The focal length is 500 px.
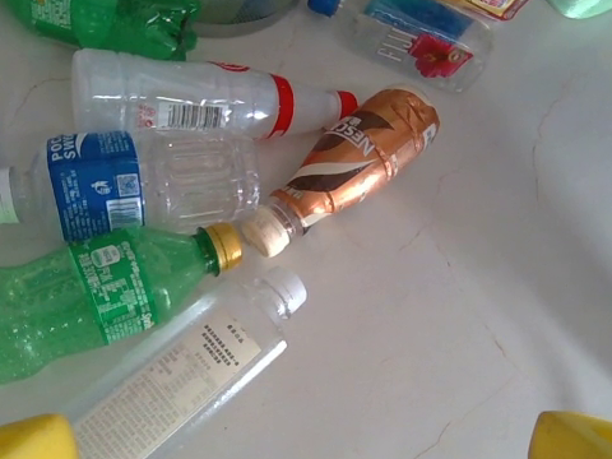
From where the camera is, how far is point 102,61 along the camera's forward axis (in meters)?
0.301

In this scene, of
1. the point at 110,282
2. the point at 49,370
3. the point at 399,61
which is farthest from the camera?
the point at 399,61

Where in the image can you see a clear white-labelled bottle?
(179,375)

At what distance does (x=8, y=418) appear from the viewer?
0.878ft

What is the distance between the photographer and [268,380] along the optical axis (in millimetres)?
323

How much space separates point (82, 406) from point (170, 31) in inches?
9.37

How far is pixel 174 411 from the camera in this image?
0.806 ft

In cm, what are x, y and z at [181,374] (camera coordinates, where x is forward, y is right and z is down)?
(25.3, -6.4, 7.4)

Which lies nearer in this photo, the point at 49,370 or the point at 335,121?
the point at 49,370

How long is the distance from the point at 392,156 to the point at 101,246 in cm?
20.1

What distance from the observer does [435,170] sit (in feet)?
1.426

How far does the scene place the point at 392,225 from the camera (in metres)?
0.399

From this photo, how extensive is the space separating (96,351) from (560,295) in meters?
0.371

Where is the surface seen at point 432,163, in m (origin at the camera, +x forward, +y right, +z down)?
(0.436, 0.109, -0.056)

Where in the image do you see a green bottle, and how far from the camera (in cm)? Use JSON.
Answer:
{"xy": [64, 298], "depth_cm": 24.8}

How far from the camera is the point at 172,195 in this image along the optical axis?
29.1 centimetres

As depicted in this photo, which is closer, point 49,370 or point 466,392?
point 49,370

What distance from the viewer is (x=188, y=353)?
0.258 meters

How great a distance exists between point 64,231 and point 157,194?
0.055 m
